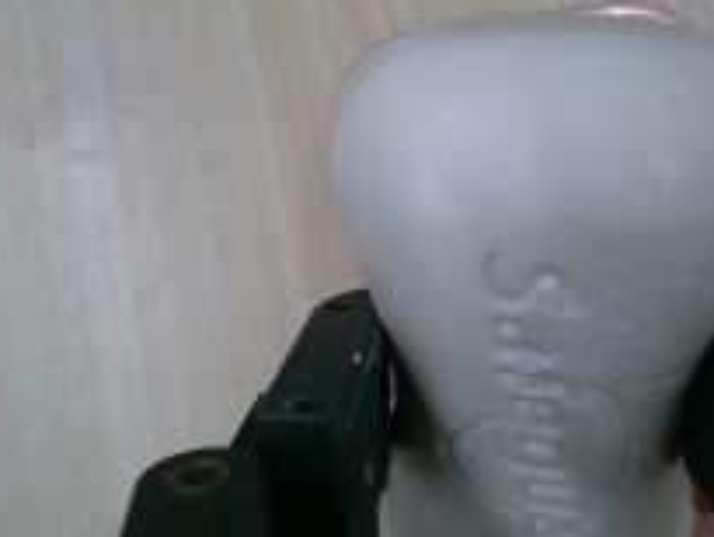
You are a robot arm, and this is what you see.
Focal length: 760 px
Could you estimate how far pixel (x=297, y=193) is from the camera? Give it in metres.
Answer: Roughly 0.190 metres from the viewpoint.
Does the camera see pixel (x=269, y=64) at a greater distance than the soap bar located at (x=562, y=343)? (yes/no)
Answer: Yes.
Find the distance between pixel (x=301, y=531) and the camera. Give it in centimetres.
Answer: That's 7.2 centimetres.
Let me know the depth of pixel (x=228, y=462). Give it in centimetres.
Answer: 7.1 centimetres, roughly.
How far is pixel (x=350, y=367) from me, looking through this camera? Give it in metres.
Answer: Close to 0.078 metres.
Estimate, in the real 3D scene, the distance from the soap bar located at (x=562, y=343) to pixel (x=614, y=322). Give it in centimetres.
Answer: ~0.6 centimetres
